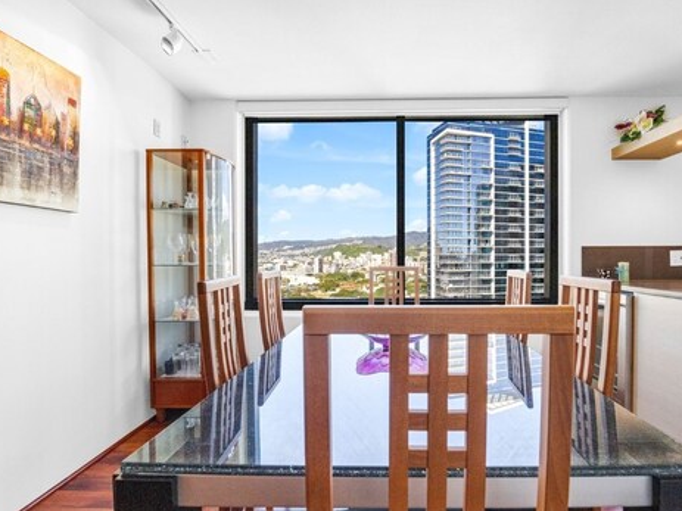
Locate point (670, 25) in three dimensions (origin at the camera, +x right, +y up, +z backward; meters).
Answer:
(1.78, 1.24, -2.52)

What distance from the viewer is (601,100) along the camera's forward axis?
374 centimetres

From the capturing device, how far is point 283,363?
1.69m

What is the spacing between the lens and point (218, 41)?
2.96 m

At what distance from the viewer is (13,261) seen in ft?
7.38

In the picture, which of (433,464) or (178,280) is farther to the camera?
(178,280)

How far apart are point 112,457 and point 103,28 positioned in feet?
7.96

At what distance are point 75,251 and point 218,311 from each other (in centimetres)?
138

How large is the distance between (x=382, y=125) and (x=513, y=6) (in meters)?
1.87

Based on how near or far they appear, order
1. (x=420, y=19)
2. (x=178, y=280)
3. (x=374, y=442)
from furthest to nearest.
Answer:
(x=178, y=280) → (x=420, y=19) → (x=374, y=442)

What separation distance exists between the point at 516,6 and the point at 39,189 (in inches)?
95.9

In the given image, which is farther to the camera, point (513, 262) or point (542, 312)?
point (513, 262)

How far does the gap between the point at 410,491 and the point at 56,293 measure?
2.26 metres

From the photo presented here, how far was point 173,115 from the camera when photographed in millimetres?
3824

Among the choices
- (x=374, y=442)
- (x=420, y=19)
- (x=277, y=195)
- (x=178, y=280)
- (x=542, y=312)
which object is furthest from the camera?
(x=277, y=195)

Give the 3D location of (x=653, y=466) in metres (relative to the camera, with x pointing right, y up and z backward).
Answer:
(0.54, -0.36, -0.80)

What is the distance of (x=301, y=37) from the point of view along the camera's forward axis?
2857 millimetres

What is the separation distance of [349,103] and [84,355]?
8.56ft

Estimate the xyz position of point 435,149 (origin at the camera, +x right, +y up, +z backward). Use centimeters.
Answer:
(81, 90, -415)

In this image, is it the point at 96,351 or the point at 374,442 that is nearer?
the point at 374,442

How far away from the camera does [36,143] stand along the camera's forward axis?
2.37 m

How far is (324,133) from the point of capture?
4284 millimetres

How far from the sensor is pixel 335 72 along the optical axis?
3.40m
